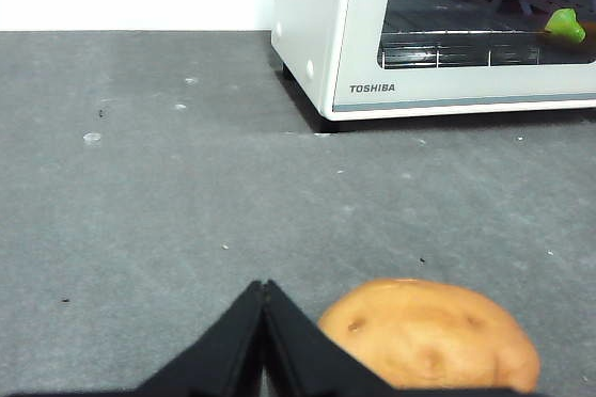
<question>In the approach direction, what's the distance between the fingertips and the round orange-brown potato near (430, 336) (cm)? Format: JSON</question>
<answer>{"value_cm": 5.4}</answer>
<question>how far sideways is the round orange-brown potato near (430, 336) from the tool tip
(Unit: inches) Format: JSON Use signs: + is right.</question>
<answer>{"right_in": 2.5}</answer>
